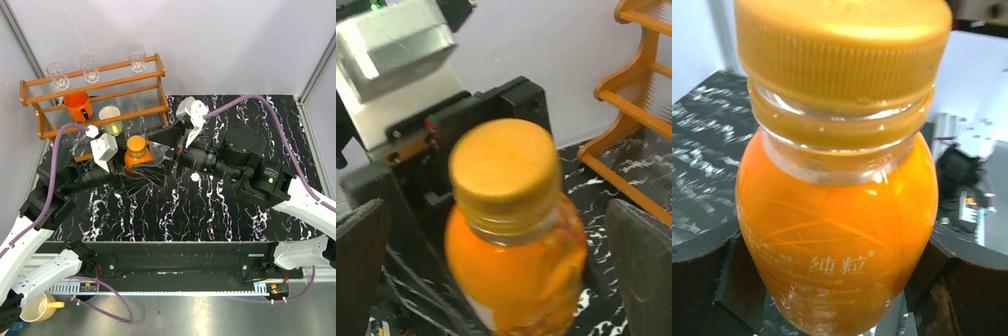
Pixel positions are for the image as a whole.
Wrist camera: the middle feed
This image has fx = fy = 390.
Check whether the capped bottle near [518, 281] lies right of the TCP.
yes
